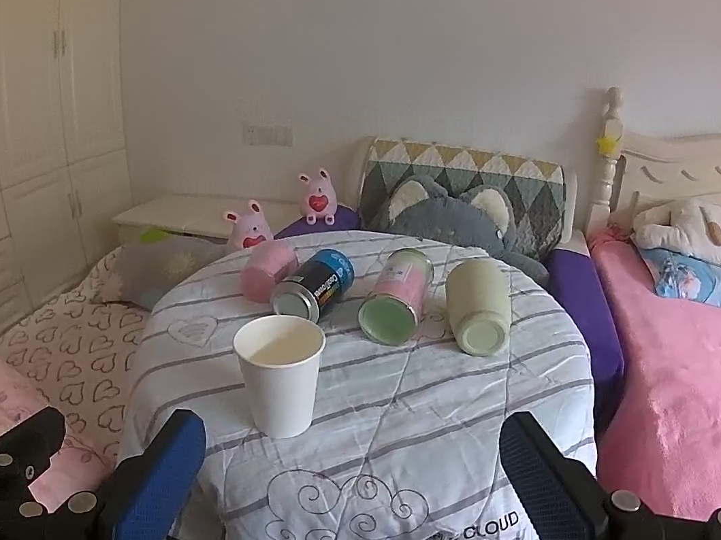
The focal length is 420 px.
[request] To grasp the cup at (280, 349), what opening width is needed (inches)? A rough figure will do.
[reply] Approx. 2 inches.
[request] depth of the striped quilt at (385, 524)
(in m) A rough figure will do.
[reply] Approx. 0.30 meters.
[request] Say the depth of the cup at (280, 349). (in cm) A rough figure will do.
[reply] Approx. 34 centimeters.
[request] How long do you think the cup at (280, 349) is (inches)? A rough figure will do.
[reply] Approx. 4 inches.
